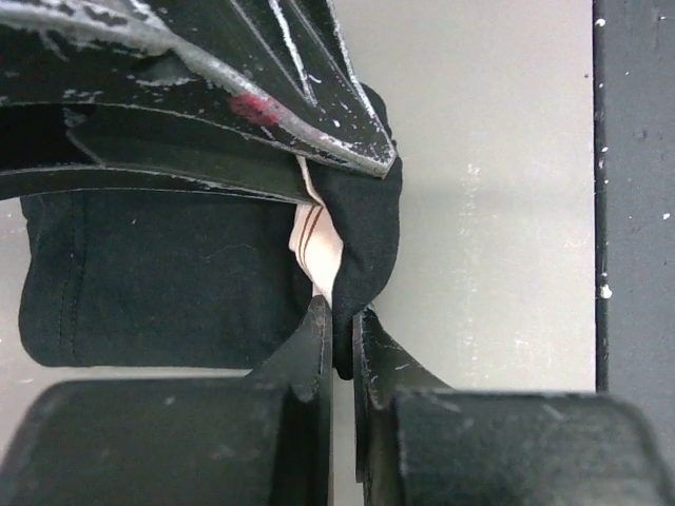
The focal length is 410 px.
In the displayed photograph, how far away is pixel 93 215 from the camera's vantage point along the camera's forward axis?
0.170 meters

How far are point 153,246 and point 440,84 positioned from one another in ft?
0.437

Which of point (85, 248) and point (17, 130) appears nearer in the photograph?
point (17, 130)

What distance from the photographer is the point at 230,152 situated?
115 millimetres

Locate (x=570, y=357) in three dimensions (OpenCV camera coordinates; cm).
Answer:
(8.0, 3.7, 14.4)

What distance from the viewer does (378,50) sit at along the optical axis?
0.171m

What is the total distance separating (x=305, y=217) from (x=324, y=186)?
2.0 centimetres

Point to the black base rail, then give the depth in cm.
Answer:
(634, 211), 14.4 cm

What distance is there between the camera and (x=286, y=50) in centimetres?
9.4

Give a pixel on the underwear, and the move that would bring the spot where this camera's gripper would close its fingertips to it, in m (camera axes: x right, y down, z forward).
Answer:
[158,275], offset (-0.076, -0.010, 0.017)

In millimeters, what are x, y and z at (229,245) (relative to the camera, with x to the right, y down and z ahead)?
(-45, -3, 165)

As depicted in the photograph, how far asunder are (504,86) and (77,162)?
0.483ft

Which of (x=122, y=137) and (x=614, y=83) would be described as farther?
(x=614, y=83)

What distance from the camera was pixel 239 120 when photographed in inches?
3.42

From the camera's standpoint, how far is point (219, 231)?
0.544 ft

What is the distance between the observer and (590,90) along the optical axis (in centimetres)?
15.3

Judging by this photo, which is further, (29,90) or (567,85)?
(567,85)

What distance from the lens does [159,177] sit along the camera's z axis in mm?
108

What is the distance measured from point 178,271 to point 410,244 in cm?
9.3
